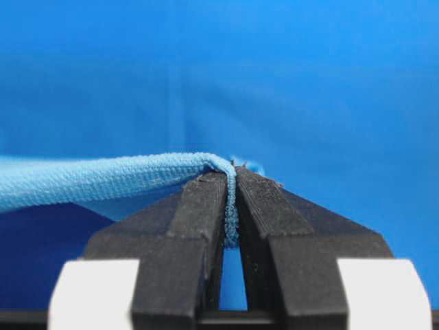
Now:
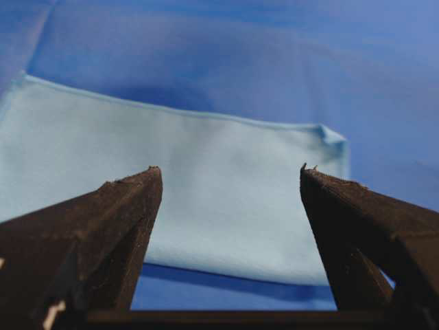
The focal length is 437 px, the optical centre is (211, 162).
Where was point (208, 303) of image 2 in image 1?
out of view
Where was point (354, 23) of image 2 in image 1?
[258, 31]
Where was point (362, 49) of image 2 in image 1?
[269, 81]
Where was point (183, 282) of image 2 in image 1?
out of view
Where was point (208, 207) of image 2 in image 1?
out of view
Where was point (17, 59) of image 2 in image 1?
out of view
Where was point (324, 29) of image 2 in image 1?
[212, 47]
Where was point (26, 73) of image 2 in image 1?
out of view
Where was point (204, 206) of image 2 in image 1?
out of view
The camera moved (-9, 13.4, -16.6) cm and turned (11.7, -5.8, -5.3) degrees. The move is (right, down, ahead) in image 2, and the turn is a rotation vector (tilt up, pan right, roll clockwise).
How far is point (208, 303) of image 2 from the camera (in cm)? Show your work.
Same point in image 1: out of view, so can't triangulate
Estimated depth ≈ 29.7 cm
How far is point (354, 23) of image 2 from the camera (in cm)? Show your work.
Same point in image 1: (258, 31)
Lens distortion: small
Without the rotation = (258, 31) rotated by (-11.7, 5.8, 5.3) degrees = (308, 129)
Disparity in y = 129 - 23 = 106 px
Pixels from centre = 129 - 162 = -33 px
Depth = (focal length × move down - pixels from centre × move ahead) / disparity = (437 × 13.4 - (-33) × (-16.6)) / 106 = (5855.8 - 547.8) / 106 = 5308 / 106 = 50.1 cm
